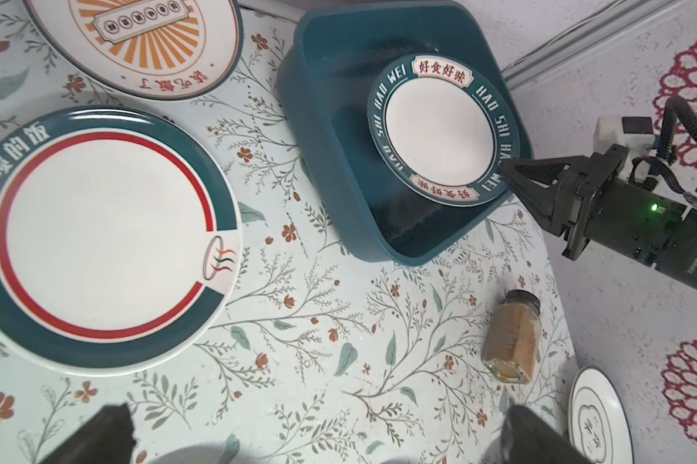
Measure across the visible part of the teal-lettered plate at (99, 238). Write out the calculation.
True size ≈ 17.7 cm
Edge pixels: (94, 107), (104, 373)
Apparent size = √((104 - 94)² + (373 - 107)²) = 266 px
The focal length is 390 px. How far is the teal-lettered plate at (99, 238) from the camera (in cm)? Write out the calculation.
Depth = focal length · true size / apparent size = 390 · 17.7 / 266 = 26.0 cm
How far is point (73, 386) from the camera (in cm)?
25.8
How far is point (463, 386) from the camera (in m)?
0.457
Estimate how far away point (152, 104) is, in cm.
33.8
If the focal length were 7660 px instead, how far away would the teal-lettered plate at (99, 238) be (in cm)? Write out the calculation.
Depth = focal length · true size / apparent size = 7660 · 17.7 / 266 = 509.7 cm
